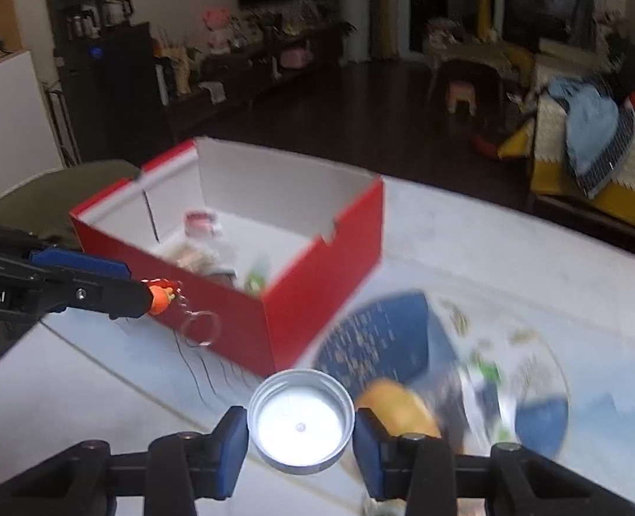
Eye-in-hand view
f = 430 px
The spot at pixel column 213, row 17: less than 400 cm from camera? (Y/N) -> Y
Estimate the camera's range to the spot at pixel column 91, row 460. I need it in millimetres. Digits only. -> 72
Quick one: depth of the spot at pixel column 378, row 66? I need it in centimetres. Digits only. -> 402.9
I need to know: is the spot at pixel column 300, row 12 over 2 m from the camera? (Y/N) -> Y
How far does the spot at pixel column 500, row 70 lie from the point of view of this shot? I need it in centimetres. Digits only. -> 274.6
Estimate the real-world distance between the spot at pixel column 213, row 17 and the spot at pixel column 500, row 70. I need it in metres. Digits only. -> 2.050
